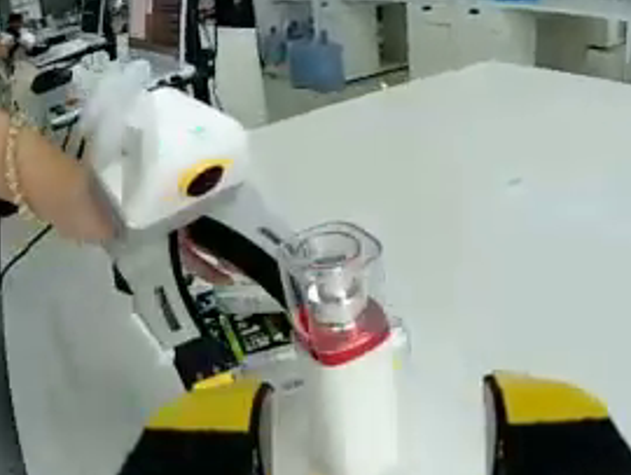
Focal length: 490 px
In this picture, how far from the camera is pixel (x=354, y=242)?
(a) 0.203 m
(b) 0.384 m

a

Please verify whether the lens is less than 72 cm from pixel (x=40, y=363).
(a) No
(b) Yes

b

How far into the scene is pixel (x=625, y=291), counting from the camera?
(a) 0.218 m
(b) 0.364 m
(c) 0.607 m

b

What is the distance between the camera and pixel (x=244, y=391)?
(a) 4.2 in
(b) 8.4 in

a

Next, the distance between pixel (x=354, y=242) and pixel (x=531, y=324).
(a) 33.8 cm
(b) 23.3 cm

b

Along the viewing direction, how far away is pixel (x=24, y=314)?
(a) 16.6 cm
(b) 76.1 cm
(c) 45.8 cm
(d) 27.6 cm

c

